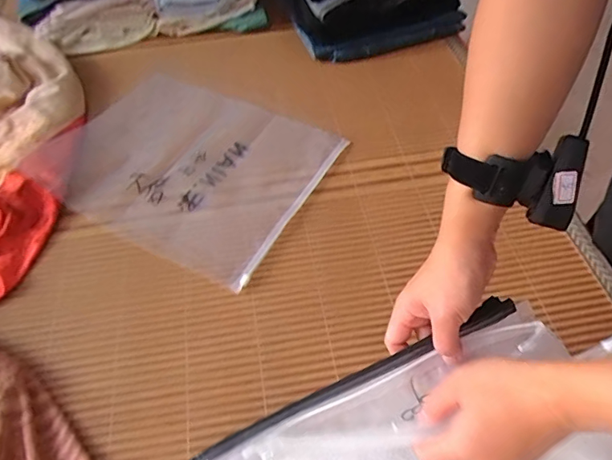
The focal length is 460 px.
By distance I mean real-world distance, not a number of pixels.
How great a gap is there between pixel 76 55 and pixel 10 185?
0.376 metres

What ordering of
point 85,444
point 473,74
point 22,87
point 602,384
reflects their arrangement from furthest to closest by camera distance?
point 22,87 → point 85,444 → point 473,74 → point 602,384

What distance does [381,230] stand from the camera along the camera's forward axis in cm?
58.2

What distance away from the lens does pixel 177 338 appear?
50.4 centimetres

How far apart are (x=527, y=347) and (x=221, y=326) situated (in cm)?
30.8

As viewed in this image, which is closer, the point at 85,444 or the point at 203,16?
the point at 85,444

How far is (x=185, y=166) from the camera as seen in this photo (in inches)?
26.14

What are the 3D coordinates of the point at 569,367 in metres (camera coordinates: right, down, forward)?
(0.161, 0.084, 0.284)

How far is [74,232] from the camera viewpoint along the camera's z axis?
0.602 metres

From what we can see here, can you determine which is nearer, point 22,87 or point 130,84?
point 22,87

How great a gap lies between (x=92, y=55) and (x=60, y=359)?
617 millimetres

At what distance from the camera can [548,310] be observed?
1.682 ft

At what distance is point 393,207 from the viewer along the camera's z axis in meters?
0.605

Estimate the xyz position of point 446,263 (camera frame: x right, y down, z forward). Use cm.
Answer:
(10.8, 2.6, 35.7)

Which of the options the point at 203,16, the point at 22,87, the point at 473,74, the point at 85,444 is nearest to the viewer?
the point at 473,74

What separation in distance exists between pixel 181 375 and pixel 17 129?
48.1 centimetres

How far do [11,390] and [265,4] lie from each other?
76.6 centimetres

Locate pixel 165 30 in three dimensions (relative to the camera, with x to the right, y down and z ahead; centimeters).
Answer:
(-26.7, -37.9, 87.7)

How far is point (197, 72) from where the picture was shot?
82.2cm

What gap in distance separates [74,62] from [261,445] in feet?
2.632

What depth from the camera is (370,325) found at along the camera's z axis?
508 millimetres

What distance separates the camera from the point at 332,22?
2.519 feet

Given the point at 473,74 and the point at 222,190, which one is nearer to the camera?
the point at 473,74
